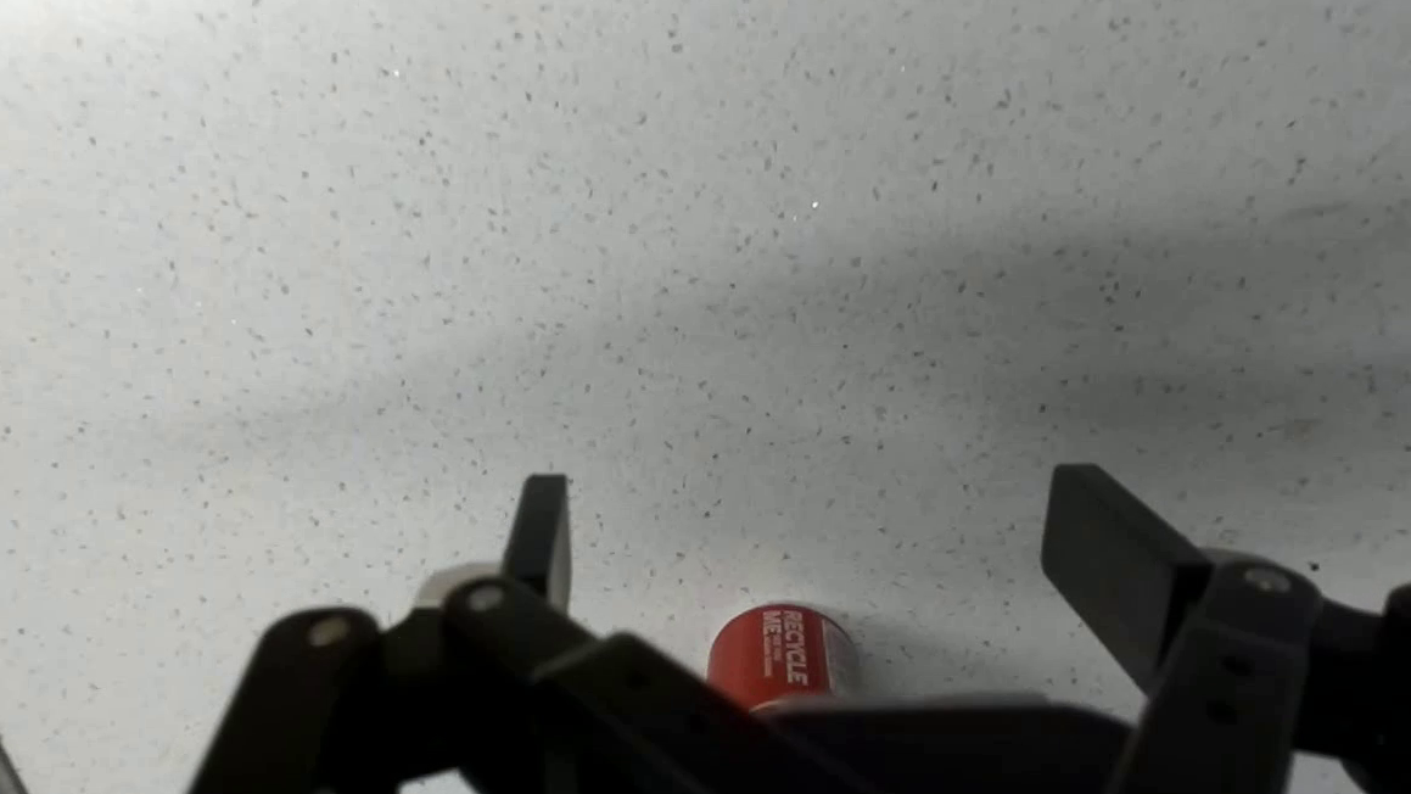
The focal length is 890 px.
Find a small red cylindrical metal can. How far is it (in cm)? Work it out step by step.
Position in the image: (780, 658)
Edge pixels: (709, 666), (849, 642)
Apparent span = sqrt((849 - 709)**2 + (666 - 642)**2) = 142 px
True span ~ 5.2 cm
Distance from the camera = focal length * true span / apparent span = 890 * 5.2 / 142 = 32.6 cm
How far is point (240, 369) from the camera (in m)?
0.326
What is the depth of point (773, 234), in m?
0.288
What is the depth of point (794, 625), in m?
0.320
